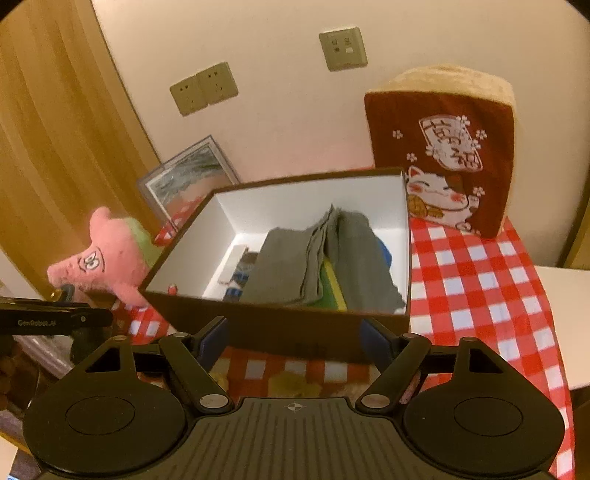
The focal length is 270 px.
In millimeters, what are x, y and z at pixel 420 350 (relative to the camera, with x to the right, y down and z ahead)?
(42, 31, 80)

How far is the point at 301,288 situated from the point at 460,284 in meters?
0.22

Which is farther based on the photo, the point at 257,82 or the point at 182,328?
the point at 257,82

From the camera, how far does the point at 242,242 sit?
1.759 feet

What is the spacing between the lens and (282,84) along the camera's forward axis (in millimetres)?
517

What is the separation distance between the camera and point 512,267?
309 millimetres

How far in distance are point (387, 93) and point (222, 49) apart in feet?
1.29

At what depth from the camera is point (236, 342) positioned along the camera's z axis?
35.0cm

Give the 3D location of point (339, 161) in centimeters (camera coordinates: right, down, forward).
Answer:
(10.6, -22.4, 62.4)

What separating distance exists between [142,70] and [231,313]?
0.66 meters

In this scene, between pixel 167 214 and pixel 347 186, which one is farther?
pixel 167 214

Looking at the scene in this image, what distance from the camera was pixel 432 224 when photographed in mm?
420

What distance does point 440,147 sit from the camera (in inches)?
12.82

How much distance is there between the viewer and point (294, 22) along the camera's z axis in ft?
1.35

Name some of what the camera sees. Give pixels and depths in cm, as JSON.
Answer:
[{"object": "pale wall", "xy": [280, 122], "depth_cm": 58.2}, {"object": "folded grey cloth", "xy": [287, 270], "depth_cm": 37.1}]

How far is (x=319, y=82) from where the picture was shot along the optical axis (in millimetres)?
501

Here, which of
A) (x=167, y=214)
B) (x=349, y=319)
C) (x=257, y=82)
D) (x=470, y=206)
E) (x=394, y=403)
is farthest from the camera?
(x=167, y=214)

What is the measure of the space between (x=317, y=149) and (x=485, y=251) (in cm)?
43.2
